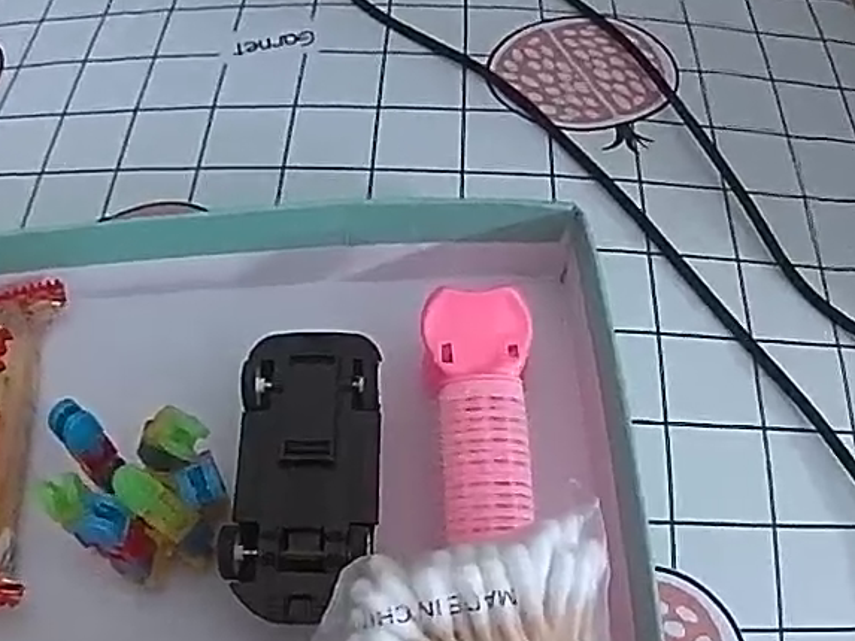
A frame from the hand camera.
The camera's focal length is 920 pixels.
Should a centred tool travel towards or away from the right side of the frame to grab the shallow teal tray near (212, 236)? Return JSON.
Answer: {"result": "away from"}
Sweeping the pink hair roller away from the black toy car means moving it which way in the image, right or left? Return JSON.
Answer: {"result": "right"}
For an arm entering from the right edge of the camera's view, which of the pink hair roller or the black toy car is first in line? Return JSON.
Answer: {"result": "the pink hair roller"}
